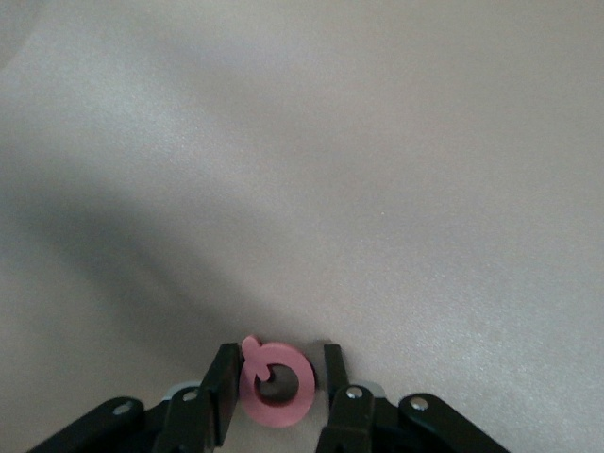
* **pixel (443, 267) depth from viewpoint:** 16cm
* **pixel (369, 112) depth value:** 17cm
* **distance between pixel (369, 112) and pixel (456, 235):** 7cm
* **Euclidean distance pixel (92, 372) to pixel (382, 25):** 21cm
